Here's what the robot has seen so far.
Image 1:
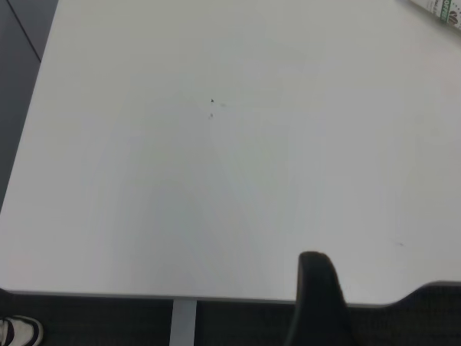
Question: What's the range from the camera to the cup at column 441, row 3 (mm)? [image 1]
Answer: 620

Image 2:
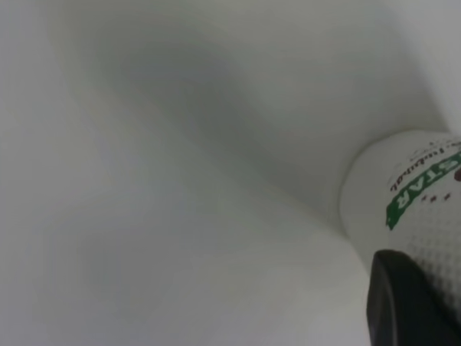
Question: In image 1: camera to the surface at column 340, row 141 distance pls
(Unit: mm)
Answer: 539

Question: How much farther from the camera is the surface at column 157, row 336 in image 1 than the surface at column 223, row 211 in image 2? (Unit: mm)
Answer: 1060

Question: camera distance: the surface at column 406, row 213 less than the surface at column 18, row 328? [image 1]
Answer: Yes

